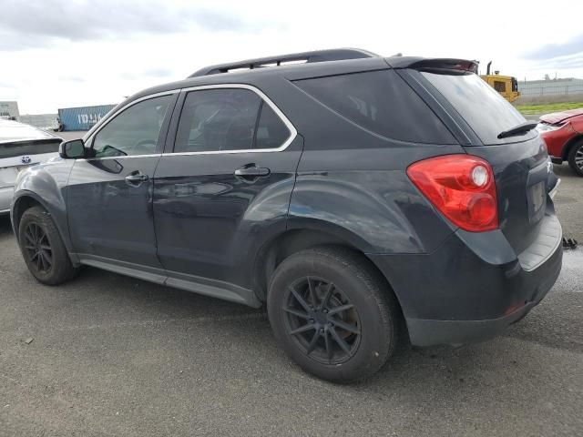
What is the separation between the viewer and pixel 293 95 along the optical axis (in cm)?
268

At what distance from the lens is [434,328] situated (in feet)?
7.43

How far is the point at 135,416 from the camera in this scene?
2.44m

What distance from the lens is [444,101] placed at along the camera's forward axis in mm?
2311

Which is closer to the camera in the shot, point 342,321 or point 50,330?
point 342,321

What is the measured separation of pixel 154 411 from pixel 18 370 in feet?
3.67

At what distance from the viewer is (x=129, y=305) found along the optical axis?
388 centimetres

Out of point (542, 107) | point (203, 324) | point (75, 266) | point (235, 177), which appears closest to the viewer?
point (235, 177)

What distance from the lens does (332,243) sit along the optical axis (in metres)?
2.54

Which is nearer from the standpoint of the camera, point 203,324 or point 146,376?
point 146,376

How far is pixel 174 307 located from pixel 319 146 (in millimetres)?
2037

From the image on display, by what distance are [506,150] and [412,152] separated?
51cm

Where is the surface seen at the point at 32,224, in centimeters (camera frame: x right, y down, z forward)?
(-242, 6, 431)

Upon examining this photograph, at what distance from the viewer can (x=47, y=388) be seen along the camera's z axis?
2734mm

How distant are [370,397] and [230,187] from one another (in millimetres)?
1435

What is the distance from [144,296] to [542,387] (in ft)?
10.1

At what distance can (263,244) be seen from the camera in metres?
2.70

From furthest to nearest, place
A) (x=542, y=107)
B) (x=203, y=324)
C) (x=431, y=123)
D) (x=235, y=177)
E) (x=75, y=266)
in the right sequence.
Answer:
(x=542, y=107) > (x=75, y=266) > (x=203, y=324) > (x=235, y=177) > (x=431, y=123)

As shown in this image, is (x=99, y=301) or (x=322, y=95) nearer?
(x=322, y=95)

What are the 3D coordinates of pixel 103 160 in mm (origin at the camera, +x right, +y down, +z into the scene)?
(-1471, -452, 3609)

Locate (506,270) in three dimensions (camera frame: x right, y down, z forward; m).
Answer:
(1.00, 0.24, 2.14)

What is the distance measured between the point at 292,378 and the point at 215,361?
0.54 m

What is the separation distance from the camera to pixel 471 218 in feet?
6.98
